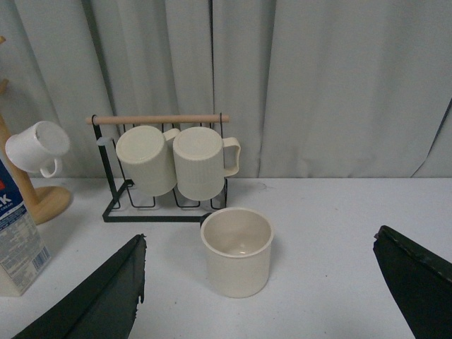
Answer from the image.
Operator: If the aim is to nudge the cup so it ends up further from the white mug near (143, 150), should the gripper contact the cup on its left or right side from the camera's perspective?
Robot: Left.
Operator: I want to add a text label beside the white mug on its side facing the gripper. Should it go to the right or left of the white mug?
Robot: Right.
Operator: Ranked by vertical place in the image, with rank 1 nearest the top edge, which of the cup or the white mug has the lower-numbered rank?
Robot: The white mug.
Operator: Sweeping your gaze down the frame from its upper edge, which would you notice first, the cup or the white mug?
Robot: The white mug.
